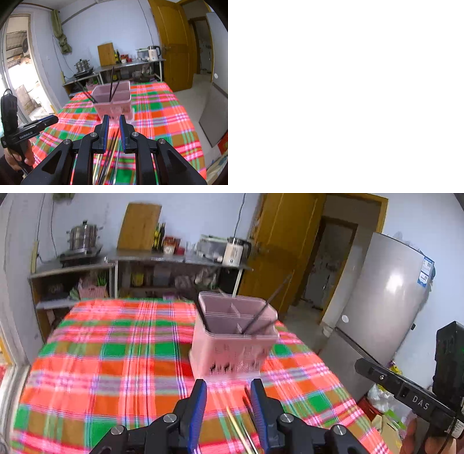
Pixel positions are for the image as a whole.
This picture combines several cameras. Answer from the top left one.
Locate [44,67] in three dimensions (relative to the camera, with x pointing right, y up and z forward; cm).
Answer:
(-110.4, 45.7, 103.7)

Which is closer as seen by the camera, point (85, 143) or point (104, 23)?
point (85, 143)

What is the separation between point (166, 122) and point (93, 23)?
1969mm

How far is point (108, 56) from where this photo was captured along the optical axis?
5.230ft

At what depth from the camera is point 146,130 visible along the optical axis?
0.928ft

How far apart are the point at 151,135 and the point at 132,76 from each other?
1.537m

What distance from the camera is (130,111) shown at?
0.315 meters

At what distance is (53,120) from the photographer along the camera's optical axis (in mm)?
174

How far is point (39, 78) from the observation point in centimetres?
103.6

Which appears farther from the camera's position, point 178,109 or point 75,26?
point 75,26

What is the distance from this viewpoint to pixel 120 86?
1.199 feet

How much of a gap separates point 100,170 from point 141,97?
39.3cm

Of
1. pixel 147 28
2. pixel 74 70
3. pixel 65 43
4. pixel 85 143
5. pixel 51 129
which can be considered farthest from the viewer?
pixel 74 70

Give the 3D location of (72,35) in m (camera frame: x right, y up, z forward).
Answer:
(-0.888, 1.299, 1.415)

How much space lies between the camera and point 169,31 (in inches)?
38.12

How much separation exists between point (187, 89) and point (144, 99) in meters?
1.853

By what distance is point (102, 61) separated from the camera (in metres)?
1.670
